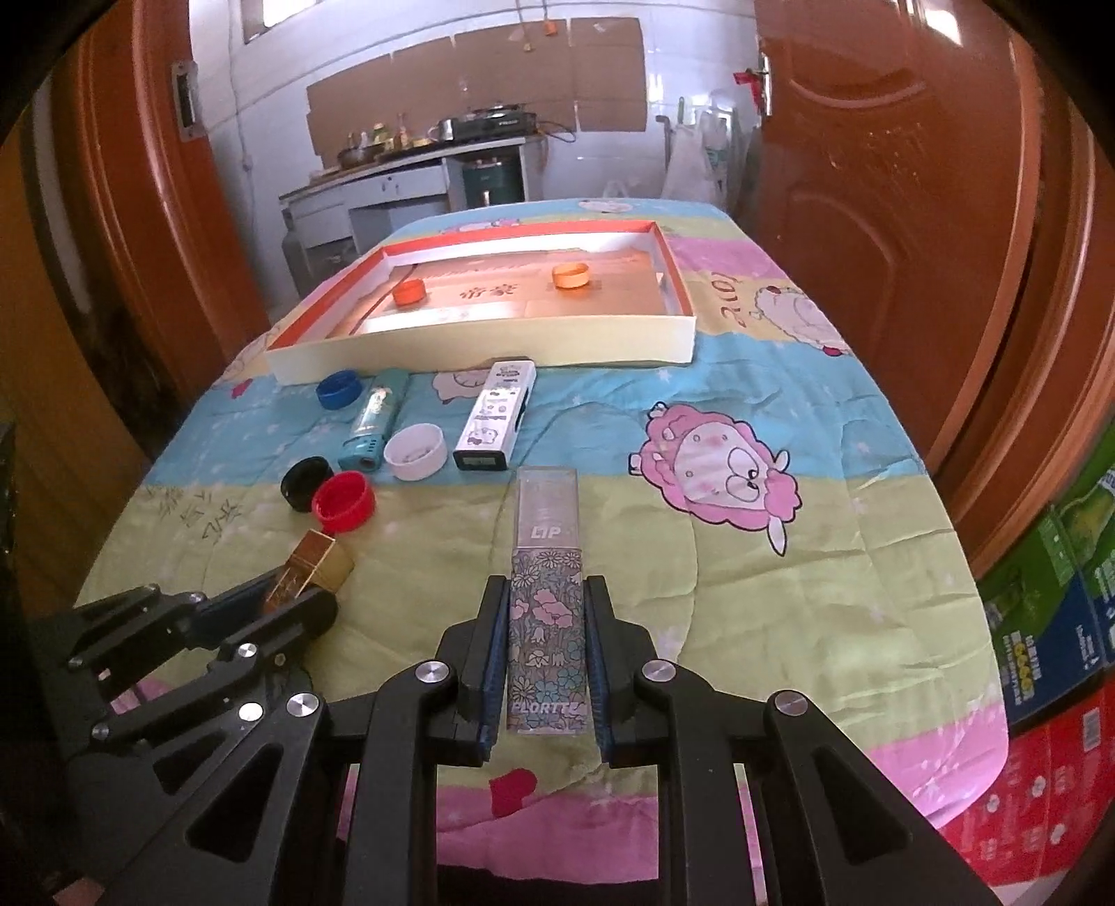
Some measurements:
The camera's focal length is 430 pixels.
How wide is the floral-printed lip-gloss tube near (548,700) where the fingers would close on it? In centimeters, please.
~1.9 centimeters.
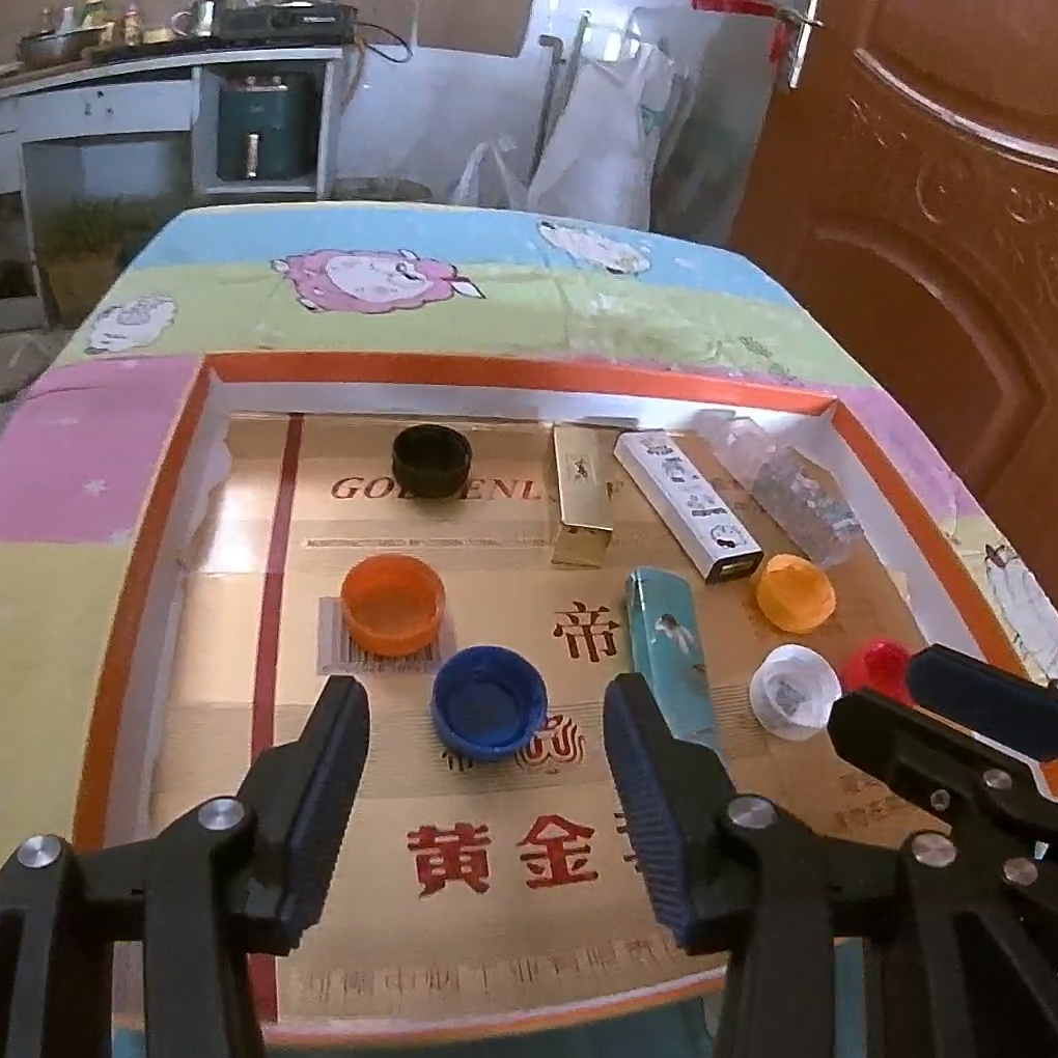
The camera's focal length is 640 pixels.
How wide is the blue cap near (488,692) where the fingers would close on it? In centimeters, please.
~3.0 centimeters.
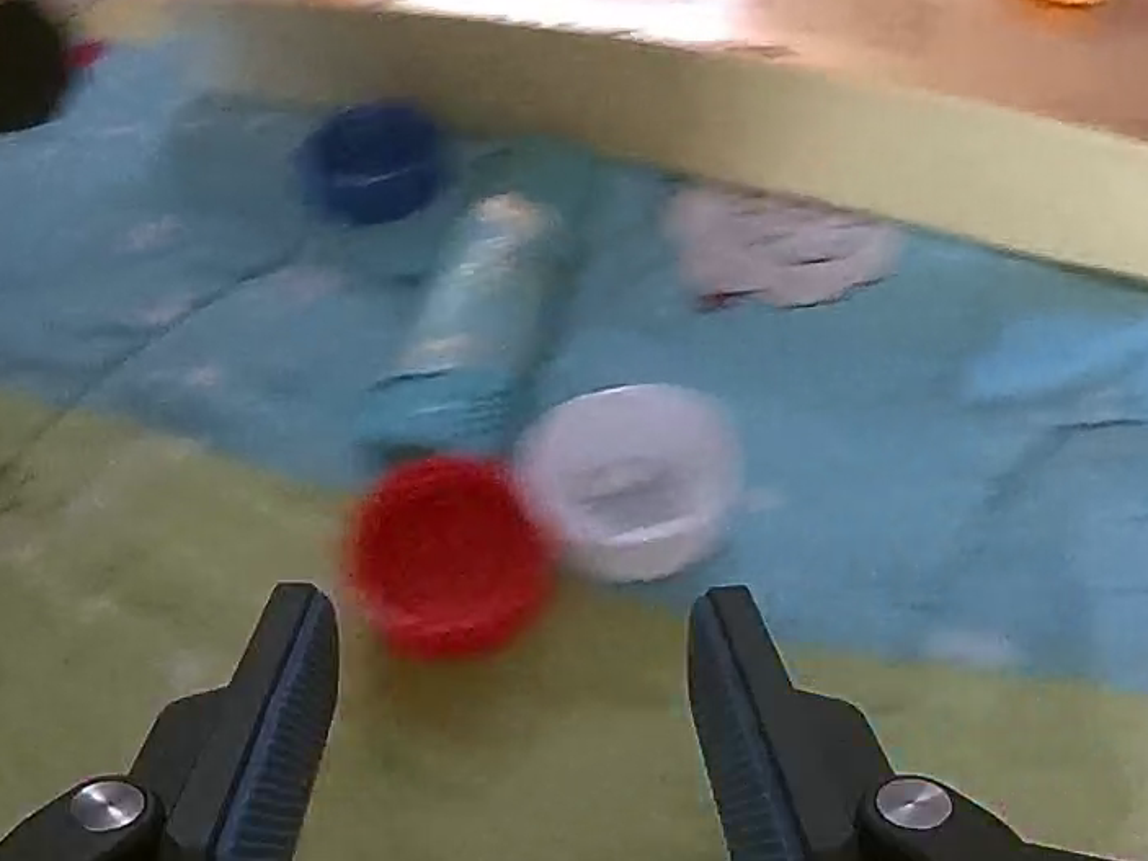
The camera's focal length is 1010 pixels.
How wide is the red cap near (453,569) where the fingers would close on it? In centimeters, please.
~2.8 centimeters.
